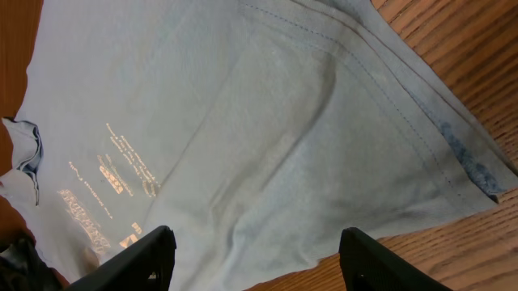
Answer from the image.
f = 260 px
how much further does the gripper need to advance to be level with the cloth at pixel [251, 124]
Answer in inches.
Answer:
4.5 in or so.
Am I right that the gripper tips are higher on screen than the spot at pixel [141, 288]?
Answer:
Yes.
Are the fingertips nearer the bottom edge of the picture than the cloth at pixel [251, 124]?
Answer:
Yes.
